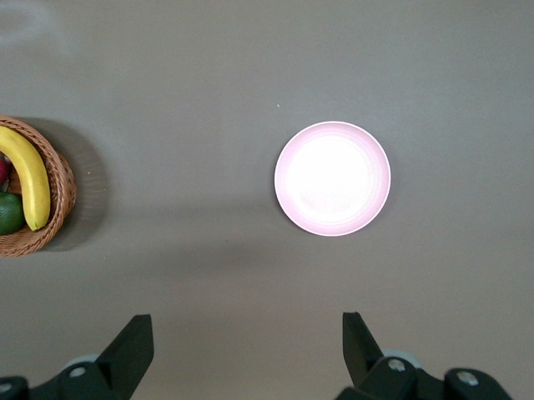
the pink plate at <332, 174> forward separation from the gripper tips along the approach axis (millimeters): 415
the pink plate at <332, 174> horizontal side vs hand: right
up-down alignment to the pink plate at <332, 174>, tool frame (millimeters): 59 up
